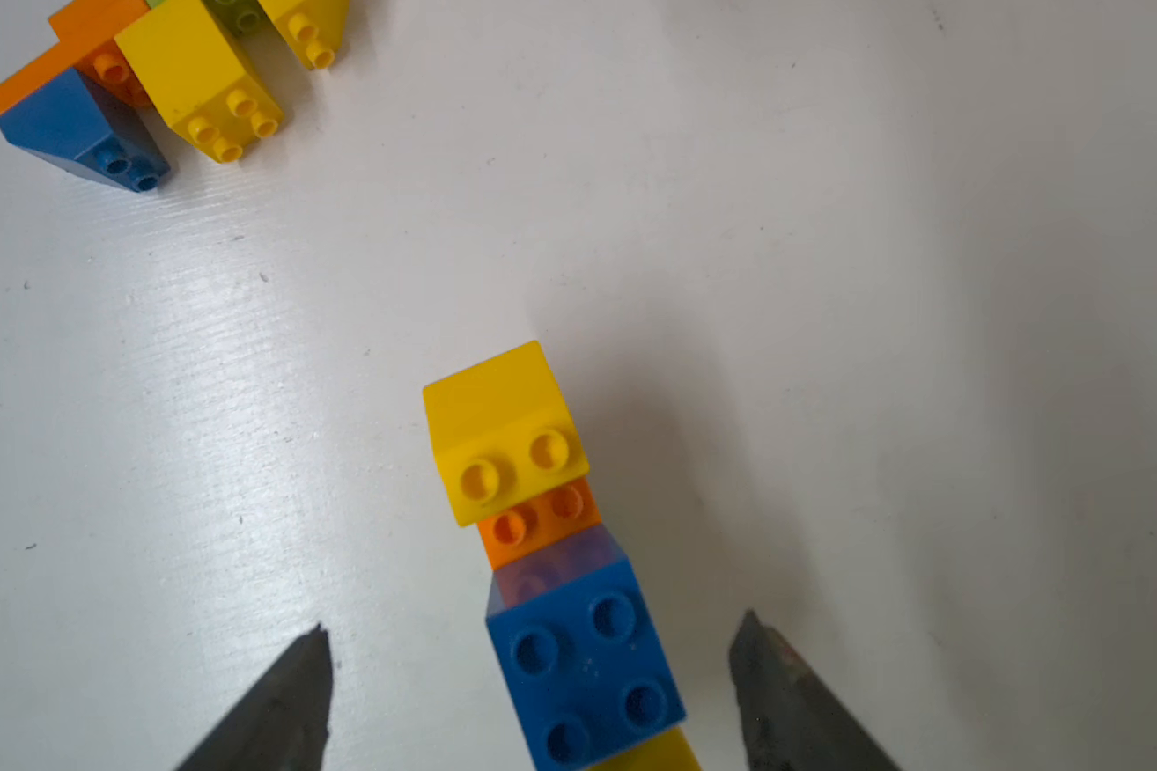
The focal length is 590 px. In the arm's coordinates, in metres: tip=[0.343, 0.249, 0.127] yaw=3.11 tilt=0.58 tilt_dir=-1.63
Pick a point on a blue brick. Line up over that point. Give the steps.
Blue brick: at (578, 649)
Spot straight below the gripper: (521, 615)
Error right in the picture ≈ 0.011 m
Error up in the picture ≈ -0.006 m
Picture right, in the arm's axes = (cos(yaw), sin(yaw)) = (cos(3.11), sin(3.11)) = (-1.000, 0.032)
Picture up, in the arm's axes = (-sin(yaw), cos(yaw)) = (-0.032, -1.000)
Move = error right · picture right + error up · picture up = 0.011 · (-1.000, 0.032) + (-0.006) · (-0.032, -1.000) = (-0.011, 0.006) m
Goal = tip + move = (0.343, 0.249) + (-0.011, 0.006) = (0.332, 0.255) m
Distance to move = √((-0.011)² + 0.006²) = 0.013 m
Lined up already (within 0.02 m)? 0.013 < 0.02, so yes
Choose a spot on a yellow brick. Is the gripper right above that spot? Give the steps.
Yellow brick: at (214, 103)
Spot straight below the gripper: (521, 615)
Error right in the picture ≈ -0.106 m
Error up in the picture ≈ 0.138 m
Picture right, in the arm's axes = (cos(yaw), sin(yaw)) = (cos(3.11), sin(3.11)) = (-1.000, 0.032)
Picture up, in the arm's axes = (-sin(yaw), cos(yaw)) = (-0.032, -1.000)
Move = error right · picture right + error up · picture up = -0.106 · (-1.000, 0.032) + 0.138 · (-0.032, -1.000) = (0.102, -0.141) m
Goal = tip + move = (0.343, 0.249) + (0.102, -0.141) = (0.445, 0.108) m
Distance to move = √(0.102² + (-0.141)²) = 0.174 m
Lined up (within 0.02 m)? 0.174 ≥ 0.02, so no
